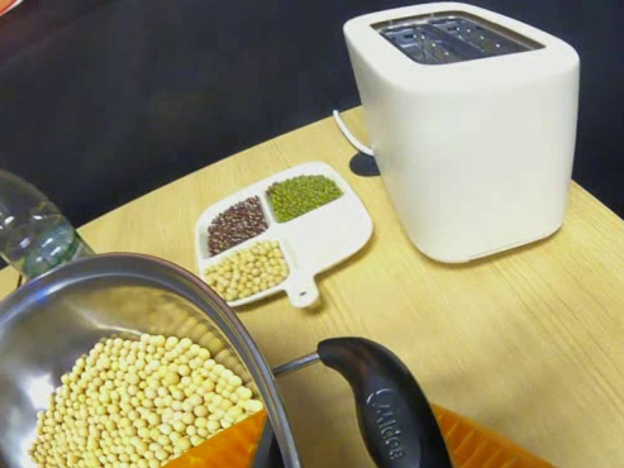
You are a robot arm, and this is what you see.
For pixel (594, 53) and pixel (44, 10), how much farther from the camera is the first in cm?

Approximately 10.5 cm.

From the viewpoint of this shot, is pixel (46, 209) under 10 cm away? Write 1 for yes and 0 for no.

0

From this vantage point, how far off is pixel (166, 209) in cm?

Pixel (166, 209) sits about 47.4 cm away.

Can you tell if pixel (200, 461) is closer to the camera than pixel (530, 382)? Write 1 for yes and 0 for no.

1

Depth of pixel (256, 466) from the viewer in cm?

Estimated at 9.5 cm.

Report the point-to-point distance between pixel (594, 53) and pixel (256, 466). (in cm)

approx 72.6 cm

